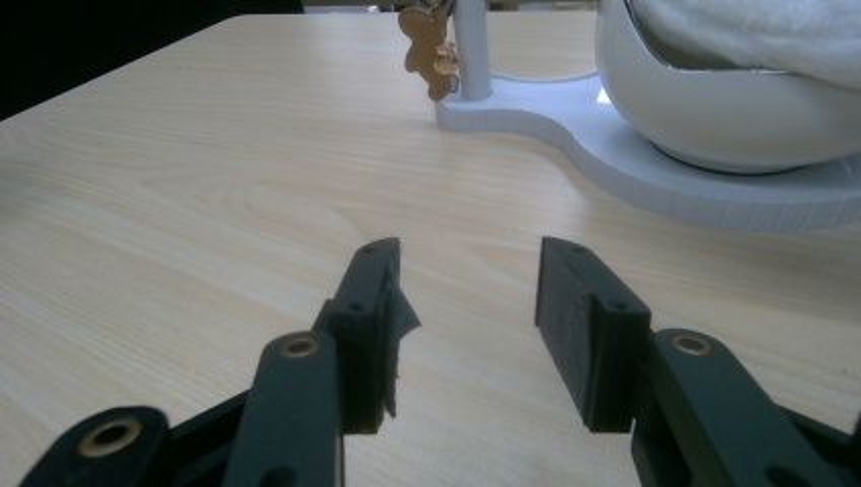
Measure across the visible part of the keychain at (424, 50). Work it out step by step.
Real span ≈ 2.8 cm
Endpoints: (408, 51), (453, 49)
Span in pixels = √((453 - 408)² + (51 - 49)²) = 45 px
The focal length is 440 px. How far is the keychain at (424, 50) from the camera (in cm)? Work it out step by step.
Distance = focal length × real span / span in pixels = 440 × 2.8 / 45 = 27.4 cm
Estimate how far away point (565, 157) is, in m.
0.248
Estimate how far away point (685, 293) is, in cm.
16.9
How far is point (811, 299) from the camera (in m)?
0.158
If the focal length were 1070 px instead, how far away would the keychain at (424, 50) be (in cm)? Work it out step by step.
Distance = focal length × real span / span in pixels = 1070 × 2.8 / 45 = 66.6 cm
